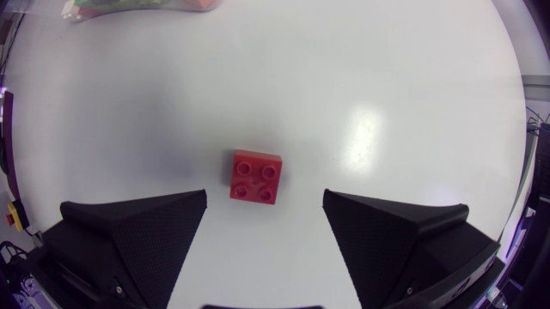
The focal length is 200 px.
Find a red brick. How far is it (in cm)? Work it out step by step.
Location: (256, 175)
Edge pixels: (231, 173), (279, 180)
Apparent size = sqrt((279 - 231)^2 + (180 - 173)^2) = 49 px
Physical size: about 3.1 cm
Distance from the camera = focal length * physical size / apparent size = 200 * 3.1 / 49 = 12.7 cm
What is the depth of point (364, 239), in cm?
6.3
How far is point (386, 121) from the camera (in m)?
0.140
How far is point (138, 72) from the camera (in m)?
0.134
